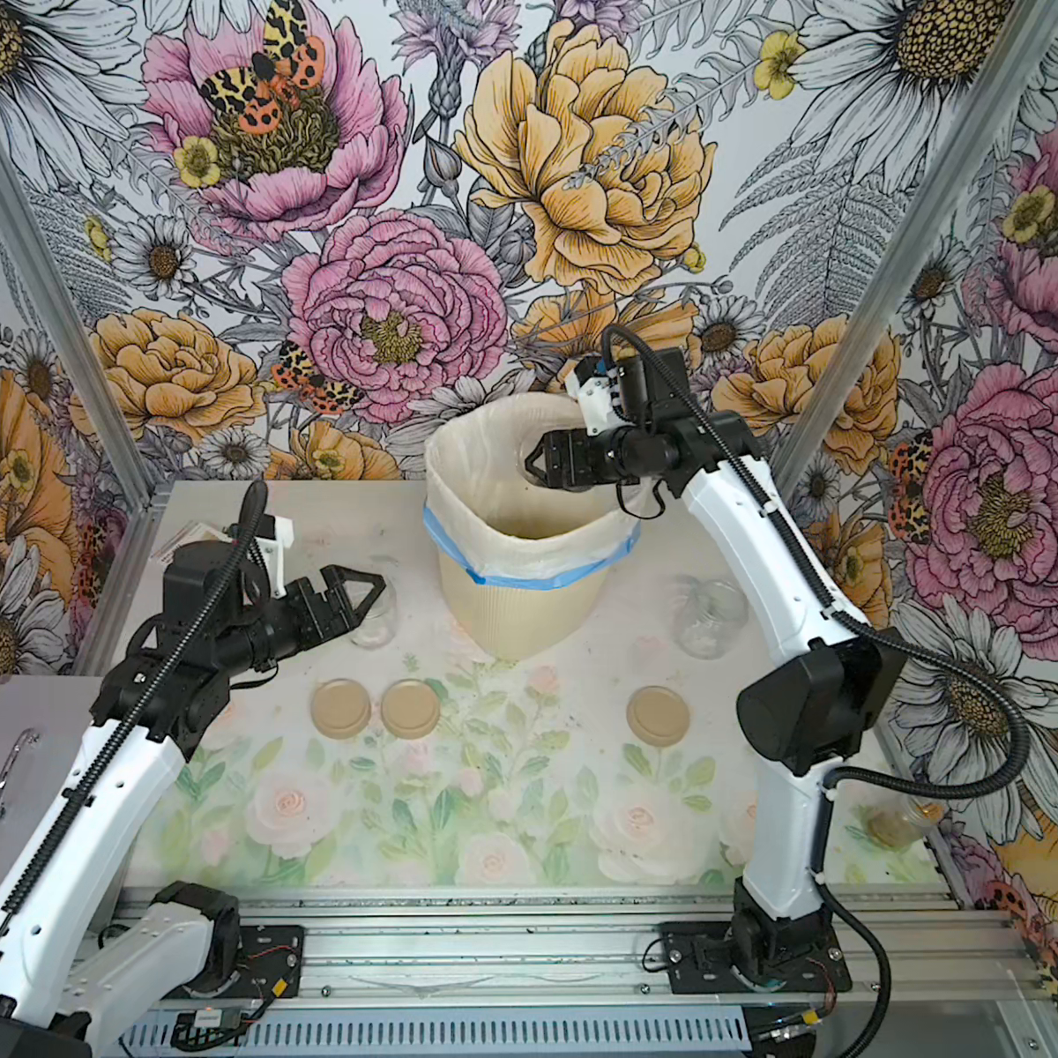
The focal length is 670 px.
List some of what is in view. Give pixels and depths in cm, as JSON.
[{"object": "beige trash bin", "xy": [518, 632], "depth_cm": 103.6}]
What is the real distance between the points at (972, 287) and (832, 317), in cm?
20.2
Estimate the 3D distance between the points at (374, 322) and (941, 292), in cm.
77.5
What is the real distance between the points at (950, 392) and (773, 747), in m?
0.617
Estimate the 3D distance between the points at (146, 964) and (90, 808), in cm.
19.4
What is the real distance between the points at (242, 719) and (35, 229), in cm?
72.3
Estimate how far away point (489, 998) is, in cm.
73.7
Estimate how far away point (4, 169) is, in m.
0.836
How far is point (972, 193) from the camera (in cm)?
83.3
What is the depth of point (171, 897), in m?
0.661
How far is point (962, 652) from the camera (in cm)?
85.1
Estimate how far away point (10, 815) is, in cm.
70.5
